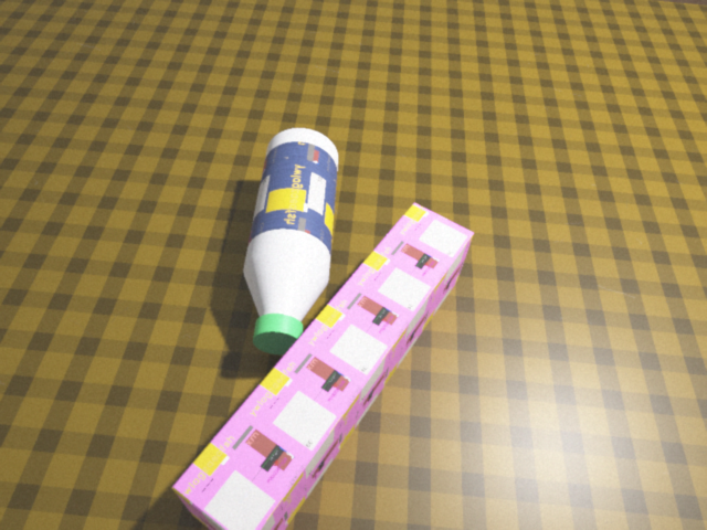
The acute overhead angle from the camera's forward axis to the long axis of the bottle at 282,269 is 2 deg.
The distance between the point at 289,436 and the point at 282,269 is 11.0 cm.
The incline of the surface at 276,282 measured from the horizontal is 27 deg.
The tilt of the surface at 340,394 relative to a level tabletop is 0 deg.
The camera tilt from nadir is 37 deg.
